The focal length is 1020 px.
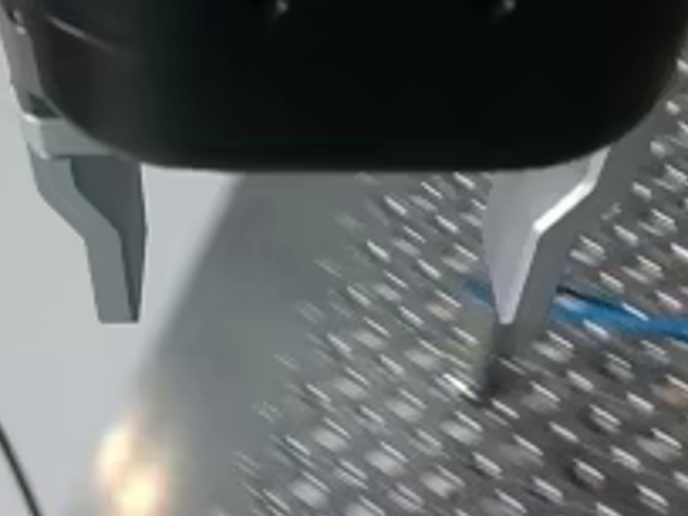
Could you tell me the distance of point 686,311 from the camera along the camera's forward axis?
37.4 cm

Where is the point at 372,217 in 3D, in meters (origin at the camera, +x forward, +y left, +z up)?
(0.392, -0.011, 0.015)

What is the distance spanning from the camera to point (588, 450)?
13.93 inches

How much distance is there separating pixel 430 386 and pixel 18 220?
0.172 m

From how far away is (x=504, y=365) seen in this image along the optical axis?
366mm

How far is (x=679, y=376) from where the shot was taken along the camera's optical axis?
364 mm

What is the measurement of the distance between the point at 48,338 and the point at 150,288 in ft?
0.138

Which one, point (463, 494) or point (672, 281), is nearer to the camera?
point (463, 494)

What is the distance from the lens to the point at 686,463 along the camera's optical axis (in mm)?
352

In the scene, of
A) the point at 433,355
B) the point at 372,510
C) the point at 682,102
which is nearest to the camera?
the point at 372,510

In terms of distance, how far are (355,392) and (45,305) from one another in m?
0.122

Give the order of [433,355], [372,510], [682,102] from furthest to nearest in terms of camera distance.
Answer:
[682,102] > [433,355] > [372,510]

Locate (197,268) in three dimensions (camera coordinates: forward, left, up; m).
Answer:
(0.384, 0.055, -0.004)

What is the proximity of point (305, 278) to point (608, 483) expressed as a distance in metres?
0.125

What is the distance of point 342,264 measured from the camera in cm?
38.4

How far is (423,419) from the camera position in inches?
14.11

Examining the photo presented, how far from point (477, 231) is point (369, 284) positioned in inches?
1.73

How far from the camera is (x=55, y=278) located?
0.384 metres

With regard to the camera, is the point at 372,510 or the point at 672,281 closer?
the point at 372,510

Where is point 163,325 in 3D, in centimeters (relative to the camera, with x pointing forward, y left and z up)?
(37.5, 6.7, -2.5)

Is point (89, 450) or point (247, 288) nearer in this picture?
point (89, 450)

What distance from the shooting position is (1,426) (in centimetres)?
35.9

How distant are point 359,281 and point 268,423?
0.207ft
